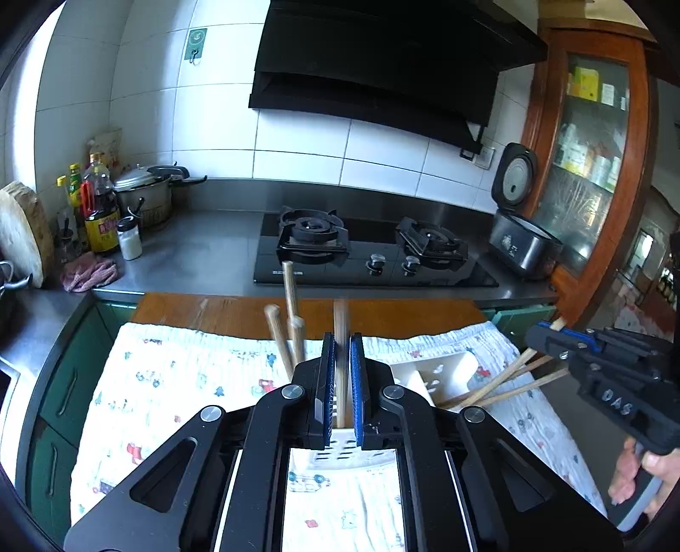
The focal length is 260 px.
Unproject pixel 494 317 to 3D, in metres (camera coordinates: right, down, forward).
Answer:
(0.480, 0.136, 0.725)

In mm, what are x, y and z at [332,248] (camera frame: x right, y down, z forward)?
(-29, -73, 738)

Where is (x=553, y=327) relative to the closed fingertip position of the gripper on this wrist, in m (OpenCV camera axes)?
(0.152, 0.004, 0.011)

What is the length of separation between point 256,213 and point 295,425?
92.5 cm

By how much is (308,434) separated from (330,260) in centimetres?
65.1

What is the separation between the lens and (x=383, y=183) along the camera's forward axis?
39.00 inches

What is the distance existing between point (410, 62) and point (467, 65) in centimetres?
24.5

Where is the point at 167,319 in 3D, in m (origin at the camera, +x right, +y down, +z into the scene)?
(-0.325, 0.083, 0.400)

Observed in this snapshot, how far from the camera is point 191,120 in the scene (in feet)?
2.291

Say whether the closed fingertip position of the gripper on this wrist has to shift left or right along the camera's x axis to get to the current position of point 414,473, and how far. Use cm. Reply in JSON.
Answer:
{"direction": "right", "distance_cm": 1.7}

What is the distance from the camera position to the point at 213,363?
0.351 meters

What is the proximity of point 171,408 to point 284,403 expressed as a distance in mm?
327

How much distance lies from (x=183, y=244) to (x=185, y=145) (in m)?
0.411

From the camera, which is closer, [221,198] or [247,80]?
[247,80]

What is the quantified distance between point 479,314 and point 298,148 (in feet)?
2.588

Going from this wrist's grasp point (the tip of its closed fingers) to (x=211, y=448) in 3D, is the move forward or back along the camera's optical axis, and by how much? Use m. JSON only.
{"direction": "back", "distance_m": 0.081}

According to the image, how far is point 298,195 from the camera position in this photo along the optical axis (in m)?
0.928

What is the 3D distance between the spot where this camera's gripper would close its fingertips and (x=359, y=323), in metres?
0.375

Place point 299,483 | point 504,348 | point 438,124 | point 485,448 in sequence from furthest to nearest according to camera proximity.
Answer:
point 438,124
point 504,348
point 299,483
point 485,448

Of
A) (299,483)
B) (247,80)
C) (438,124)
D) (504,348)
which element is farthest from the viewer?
(438,124)

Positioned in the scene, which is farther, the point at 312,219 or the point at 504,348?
the point at 312,219

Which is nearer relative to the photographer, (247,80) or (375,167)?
(247,80)

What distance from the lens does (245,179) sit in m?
0.853

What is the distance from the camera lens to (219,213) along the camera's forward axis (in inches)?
33.77

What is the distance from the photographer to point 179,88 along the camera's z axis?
0.613 metres

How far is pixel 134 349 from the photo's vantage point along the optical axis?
12.68 inches

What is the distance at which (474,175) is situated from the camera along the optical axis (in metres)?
1.029
